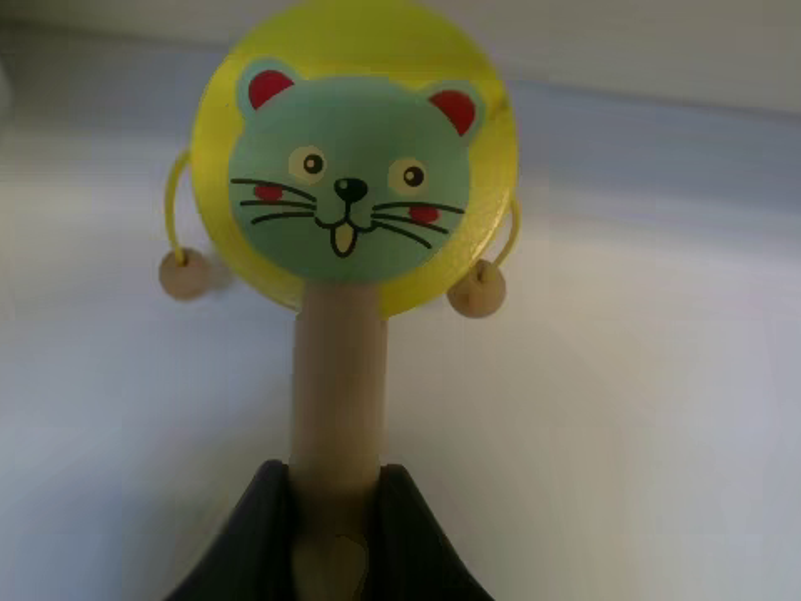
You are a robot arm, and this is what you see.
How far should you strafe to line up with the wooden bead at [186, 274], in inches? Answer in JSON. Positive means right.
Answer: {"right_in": -1.6}
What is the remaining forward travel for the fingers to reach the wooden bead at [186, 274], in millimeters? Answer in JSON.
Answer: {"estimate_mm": 57}
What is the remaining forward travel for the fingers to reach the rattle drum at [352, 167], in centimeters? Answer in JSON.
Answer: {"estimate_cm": 2.4}
